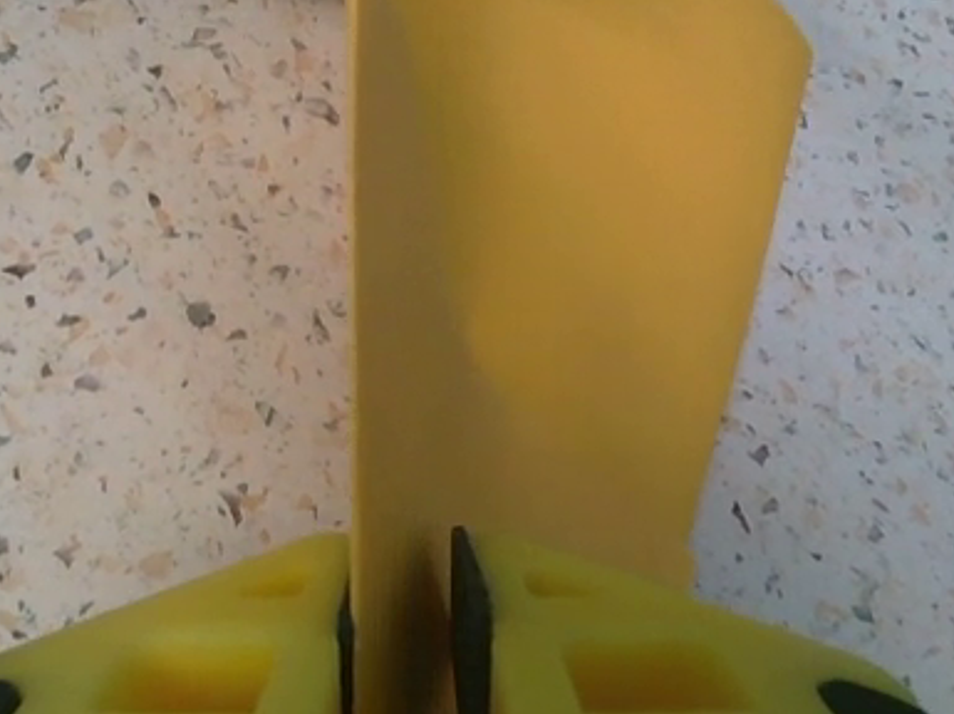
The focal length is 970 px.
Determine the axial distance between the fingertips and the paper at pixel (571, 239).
About 58 mm.

